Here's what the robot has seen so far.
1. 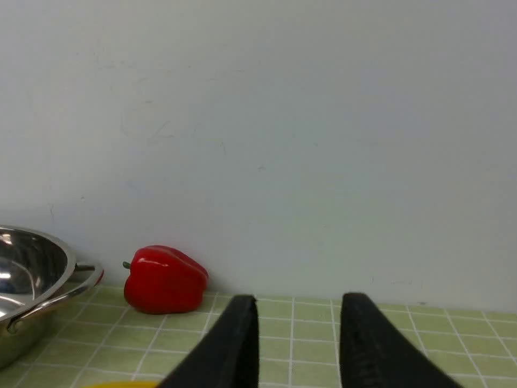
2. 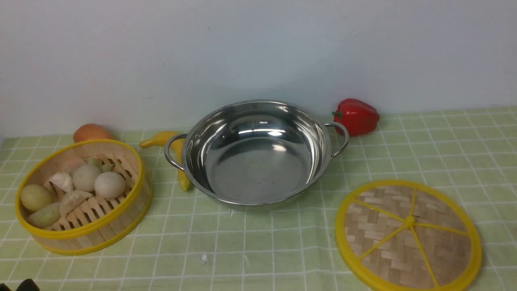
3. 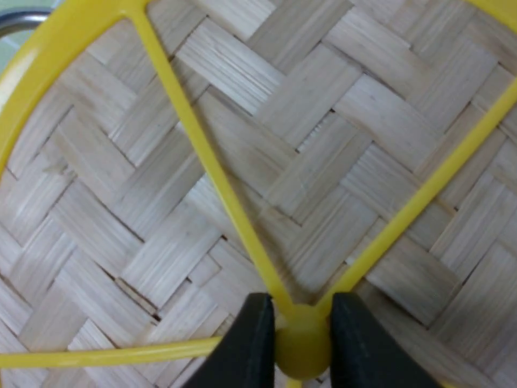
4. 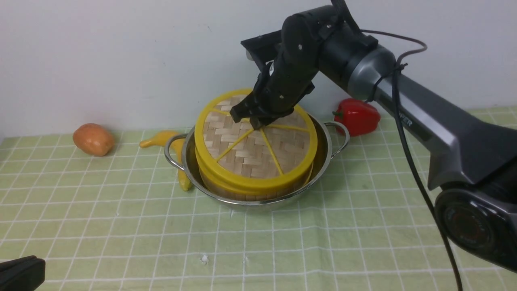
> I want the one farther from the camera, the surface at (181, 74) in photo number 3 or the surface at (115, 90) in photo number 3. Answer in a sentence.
Between the surface at (181, 74) in photo number 3 and the surface at (115, 90) in photo number 3, the one lying at greater depth is the surface at (115, 90) in photo number 3.
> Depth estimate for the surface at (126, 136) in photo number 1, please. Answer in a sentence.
The camera sees the surface at (126, 136) in photo number 1 at a depth of 56.8 cm.
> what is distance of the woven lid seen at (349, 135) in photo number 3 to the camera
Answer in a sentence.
The estimated depth of the woven lid seen at (349, 135) in photo number 3 from the camera is 11.6 cm.
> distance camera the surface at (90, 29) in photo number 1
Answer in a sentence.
From the look of it, the surface at (90, 29) in photo number 1 is 53.3 cm from the camera.
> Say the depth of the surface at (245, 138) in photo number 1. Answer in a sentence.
Along the camera's viewing axis, the surface at (245, 138) in photo number 1 is 55.4 cm out.
